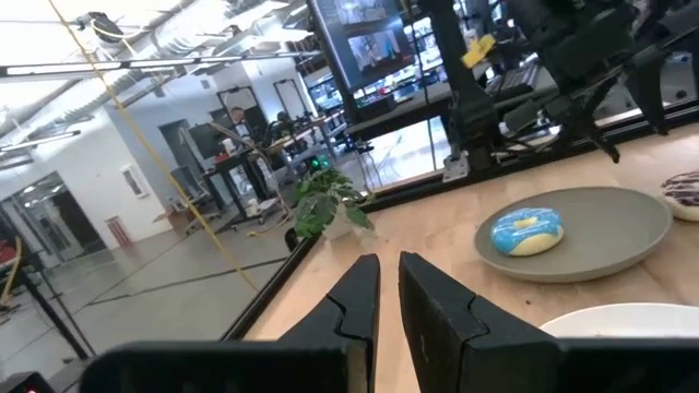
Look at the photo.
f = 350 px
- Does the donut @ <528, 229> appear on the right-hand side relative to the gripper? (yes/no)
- yes
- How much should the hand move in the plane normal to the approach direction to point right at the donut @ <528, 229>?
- right 19.1 centimetres; down 11.5 centimetres
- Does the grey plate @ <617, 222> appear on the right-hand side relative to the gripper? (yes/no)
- yes
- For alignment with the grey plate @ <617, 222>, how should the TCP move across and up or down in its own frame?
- right 28.6 centimetres; down 10.1 centimetres
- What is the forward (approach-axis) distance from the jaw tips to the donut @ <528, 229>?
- about 27.3 centimetres
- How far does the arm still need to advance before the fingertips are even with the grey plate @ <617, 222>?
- about 26.4 centimetres
